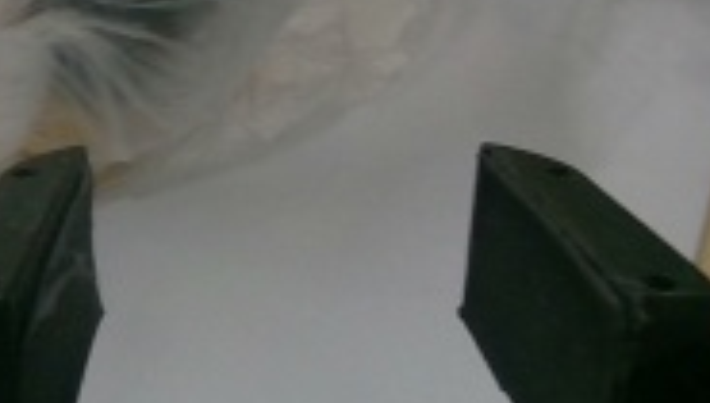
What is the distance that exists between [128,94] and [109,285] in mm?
59

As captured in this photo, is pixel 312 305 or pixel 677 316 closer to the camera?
pixel 677 316

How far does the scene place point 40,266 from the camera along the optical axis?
77 mm

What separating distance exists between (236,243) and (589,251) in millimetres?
181

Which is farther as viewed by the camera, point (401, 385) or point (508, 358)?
point (401, 385)

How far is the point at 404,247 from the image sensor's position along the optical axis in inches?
10.55

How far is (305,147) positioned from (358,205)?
32 millimetres

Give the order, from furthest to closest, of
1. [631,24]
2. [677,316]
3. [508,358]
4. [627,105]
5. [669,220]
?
[631,24] → [627,105] → [669,220] → [508,358] → [677,316]

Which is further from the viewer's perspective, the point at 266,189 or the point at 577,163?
the point at 577,163

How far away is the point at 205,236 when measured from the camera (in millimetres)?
252

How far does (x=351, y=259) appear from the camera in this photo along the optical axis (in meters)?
0.259

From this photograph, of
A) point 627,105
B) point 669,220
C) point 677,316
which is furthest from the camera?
point 627,105

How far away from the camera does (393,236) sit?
0.271 meters

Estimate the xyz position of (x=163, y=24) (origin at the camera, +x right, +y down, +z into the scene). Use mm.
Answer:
(-47, -43, 198)

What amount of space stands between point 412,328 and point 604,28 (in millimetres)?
218

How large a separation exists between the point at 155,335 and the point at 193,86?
0.068 metres

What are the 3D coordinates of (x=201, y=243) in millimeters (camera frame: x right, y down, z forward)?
(-47, 13, 249)

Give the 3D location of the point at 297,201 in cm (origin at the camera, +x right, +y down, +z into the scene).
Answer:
(-2.0, 0.0, 27.3)

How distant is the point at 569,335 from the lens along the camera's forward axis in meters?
0.083

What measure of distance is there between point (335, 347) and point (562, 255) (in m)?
0.156

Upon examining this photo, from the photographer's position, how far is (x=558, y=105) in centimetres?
34.7

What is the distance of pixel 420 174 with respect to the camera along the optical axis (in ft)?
0.972

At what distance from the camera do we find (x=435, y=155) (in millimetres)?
306
